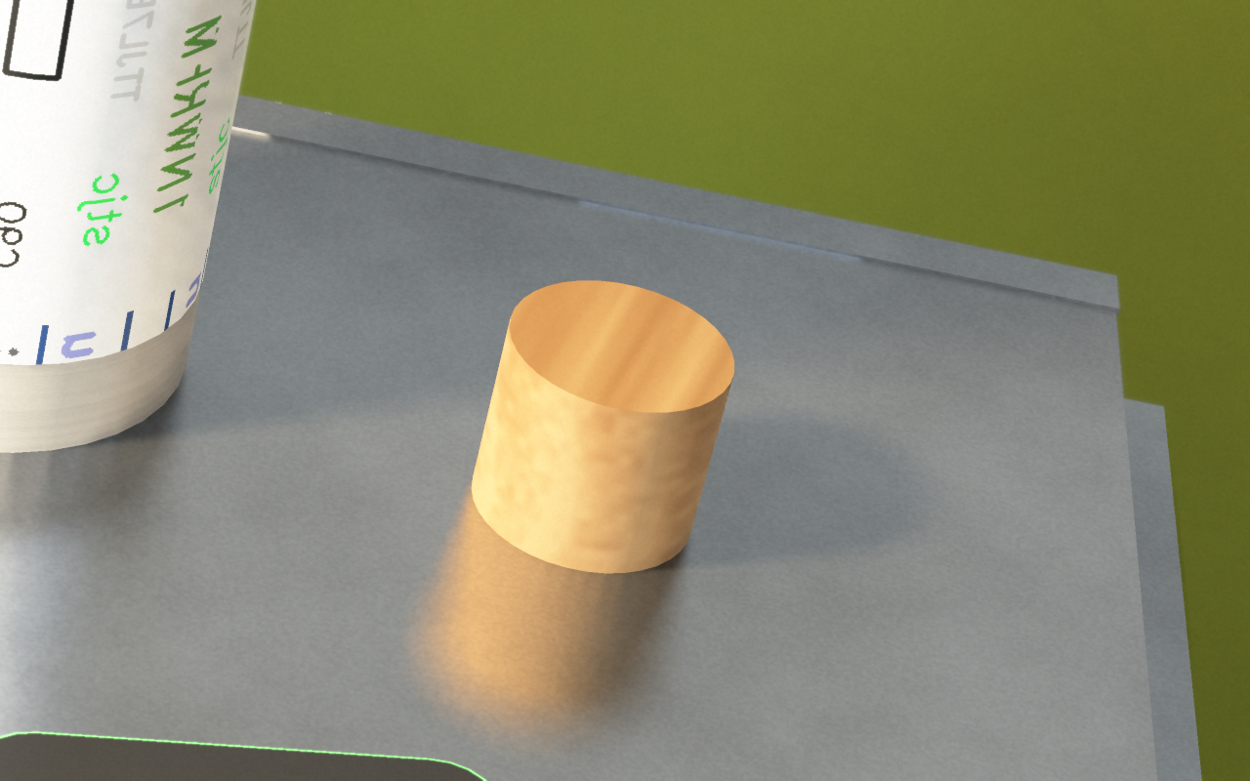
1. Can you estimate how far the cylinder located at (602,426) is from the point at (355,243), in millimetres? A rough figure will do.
85
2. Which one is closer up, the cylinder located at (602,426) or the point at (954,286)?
cylinder located at (602,426)
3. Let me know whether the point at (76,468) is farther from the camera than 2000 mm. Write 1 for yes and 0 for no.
0
